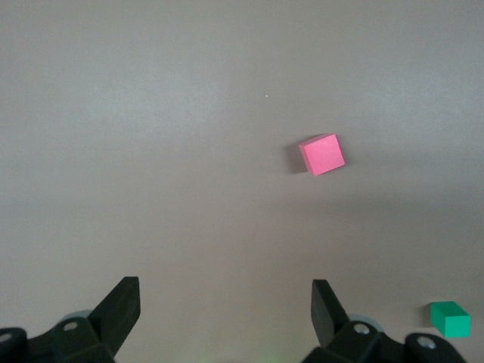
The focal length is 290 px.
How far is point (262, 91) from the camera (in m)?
0.566
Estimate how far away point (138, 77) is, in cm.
56.7
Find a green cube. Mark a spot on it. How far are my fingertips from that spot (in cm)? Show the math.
Where the fingertips would meet: at (225, 295), depth ≈ 16.4 cm
Green cube: at (449, 318), depth ≈ 59.6 cm
Ahead = object depth - fingertip depth = 59.6 - 16.4 = 43.2 cm
Right of the fingertips ≈ 43.1 cm
Down from the fingertips ≈ 21.1 cm
Straight-line distance = sqrt(ahead^2 + right^2 + down^2) = sqrt(43.2^2 + 43.1^2 + 21.1^2) = 64.6 cm
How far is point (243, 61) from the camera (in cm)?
55.6
